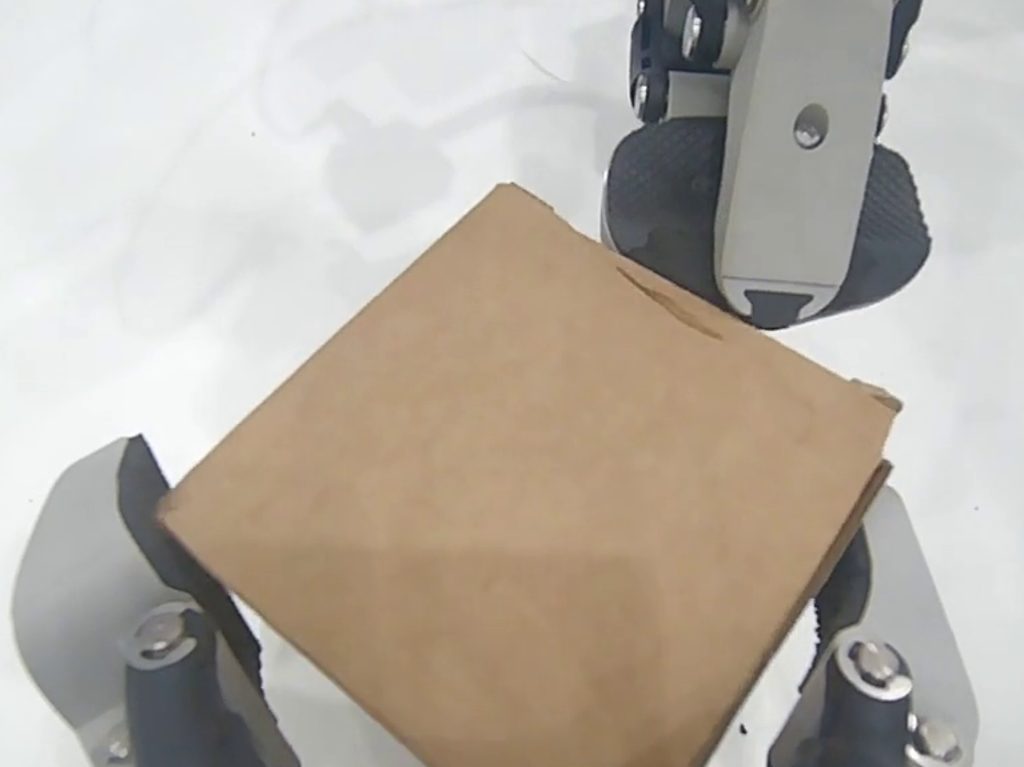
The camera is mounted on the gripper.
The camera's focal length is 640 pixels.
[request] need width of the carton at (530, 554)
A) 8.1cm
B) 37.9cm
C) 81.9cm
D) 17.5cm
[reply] A) 8.1cm
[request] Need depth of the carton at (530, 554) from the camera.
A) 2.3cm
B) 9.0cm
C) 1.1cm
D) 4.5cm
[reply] B) 9.0cm
